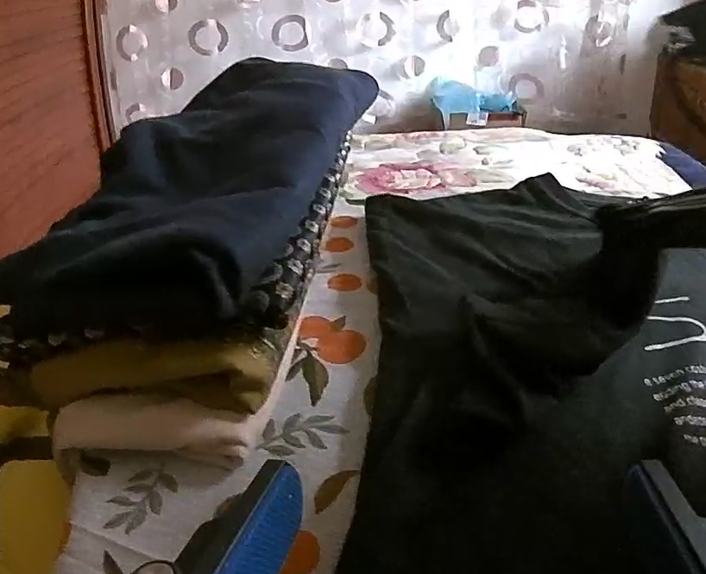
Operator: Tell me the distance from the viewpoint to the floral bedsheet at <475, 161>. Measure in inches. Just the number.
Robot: 49.0
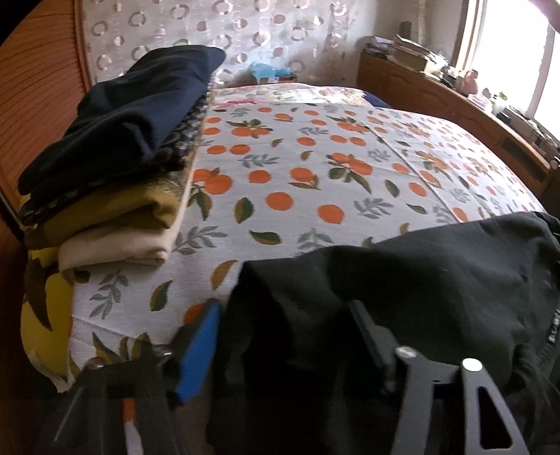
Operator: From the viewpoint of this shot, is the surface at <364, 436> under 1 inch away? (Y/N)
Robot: N
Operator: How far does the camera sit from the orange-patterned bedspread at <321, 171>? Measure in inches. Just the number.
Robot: 8.1
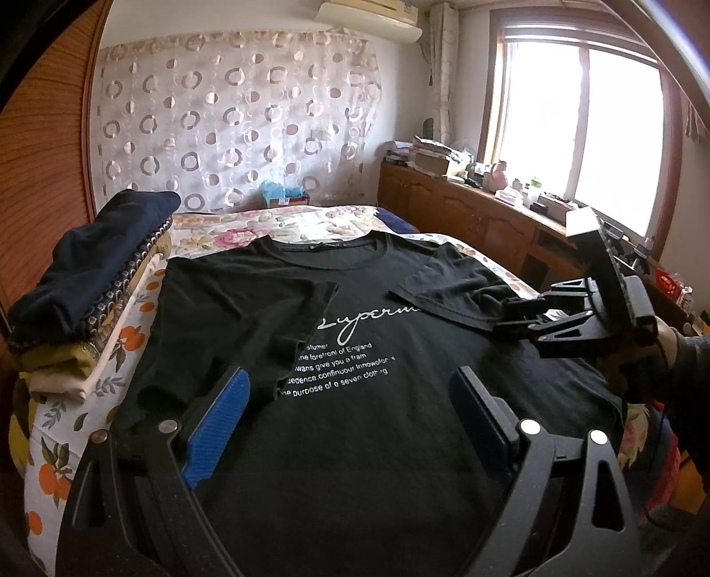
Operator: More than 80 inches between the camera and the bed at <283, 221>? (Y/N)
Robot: N
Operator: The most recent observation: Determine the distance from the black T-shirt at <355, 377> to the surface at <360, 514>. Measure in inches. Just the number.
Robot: 4.3
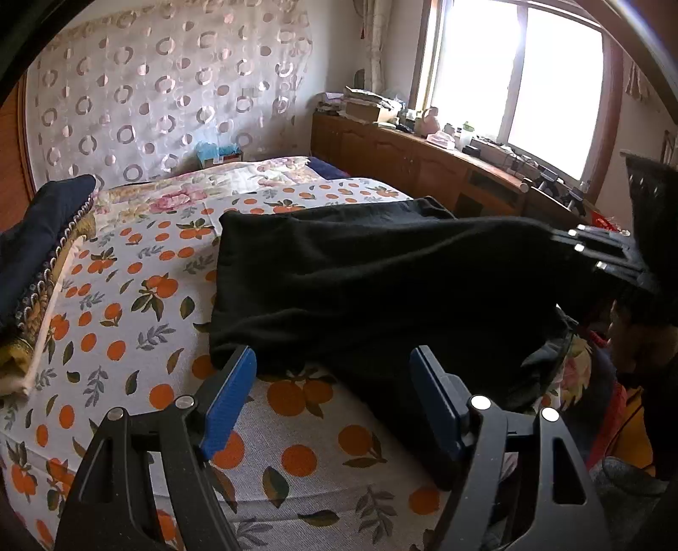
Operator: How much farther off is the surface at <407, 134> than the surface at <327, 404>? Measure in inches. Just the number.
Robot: 51.5
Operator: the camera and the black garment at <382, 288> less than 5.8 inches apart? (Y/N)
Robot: N
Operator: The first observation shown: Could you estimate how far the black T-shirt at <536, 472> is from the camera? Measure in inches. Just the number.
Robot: 6.9
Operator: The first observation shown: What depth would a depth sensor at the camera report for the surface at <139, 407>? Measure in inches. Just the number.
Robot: 7.9
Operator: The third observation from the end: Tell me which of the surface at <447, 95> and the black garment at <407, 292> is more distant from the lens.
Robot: surface at <447, 95>
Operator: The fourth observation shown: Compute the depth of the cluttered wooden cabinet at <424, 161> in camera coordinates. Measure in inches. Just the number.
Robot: 53.2
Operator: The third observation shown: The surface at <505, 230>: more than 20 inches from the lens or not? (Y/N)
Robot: Y
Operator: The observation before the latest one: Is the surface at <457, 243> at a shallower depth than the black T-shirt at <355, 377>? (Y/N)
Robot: N
